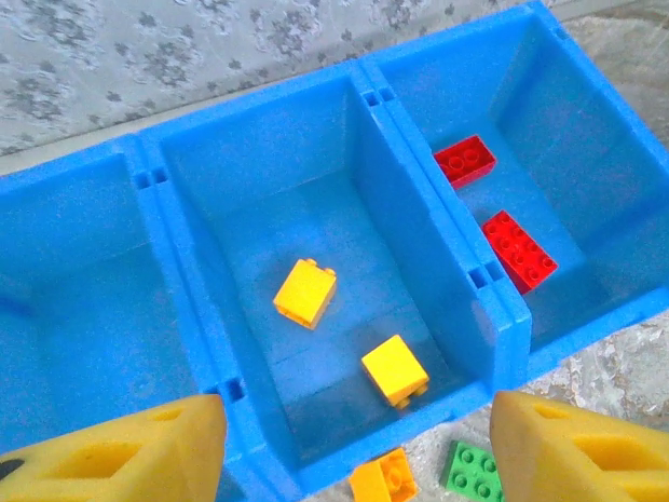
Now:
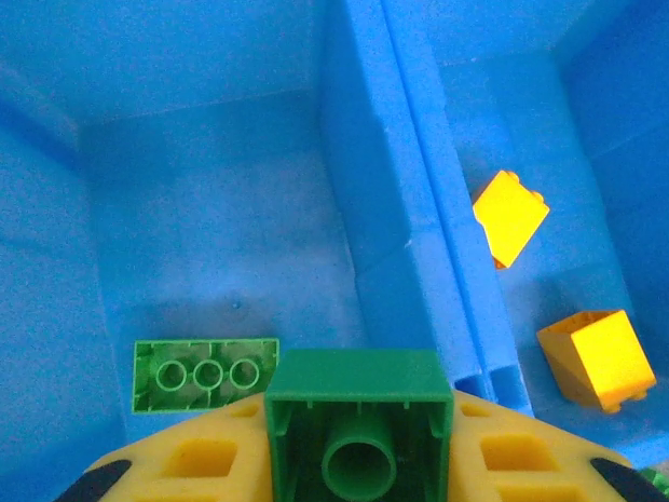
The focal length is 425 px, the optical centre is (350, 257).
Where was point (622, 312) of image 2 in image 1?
[396, 335]
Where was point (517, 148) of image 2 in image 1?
[328, 238]
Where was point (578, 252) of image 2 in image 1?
[383, 300]
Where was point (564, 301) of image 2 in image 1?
[377, 336]
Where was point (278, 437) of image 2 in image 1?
on the gripper
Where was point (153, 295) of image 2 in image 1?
[86, 390]
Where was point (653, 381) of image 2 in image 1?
[426, 379]
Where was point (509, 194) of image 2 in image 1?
[306, 273]
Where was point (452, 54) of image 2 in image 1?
[270, 189]
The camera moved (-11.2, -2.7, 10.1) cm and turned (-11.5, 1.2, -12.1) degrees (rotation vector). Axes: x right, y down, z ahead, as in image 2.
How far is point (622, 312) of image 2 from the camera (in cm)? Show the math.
Same point in image 1: (396, 335)
Lens distortion: small
With the camera's turn undone = (396, 335) rotated by (11.5, -1.2, 12.1) degrees = (378, 256)
Disparity in x = 378 - 622 = -244 px
Pixels from centre = 378 - 350 = 28 px
Depth = (focal length × move right - pixels from centre × move ahead) / disparity = (425 × (-11.2) - 28 × 10.1) / (-244) = (-4760 - 282.8) / (-244) = -5042.8 / (-244) = 20.7 cm
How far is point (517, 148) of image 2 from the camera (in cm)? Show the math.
Same point in image 1: (328, 238)
Lens distortion: small
With the camera's turn undone = (328, 238) rotated by (11.5, -1.2, 12.1) degrees = (332, 146)
Disparity in x = 332 - 517 = -185 px
Pixels from centre = 332 - 350 = -18 px
Depth = (focal length × move right - pixels from centre × move ahead) / disparity = (425 × (-11.2) - (-18) × 10.1) / (-185) = (-4760 - (-181.8)) / (-185) = -4578.2 / (-185) = 24.7 cm
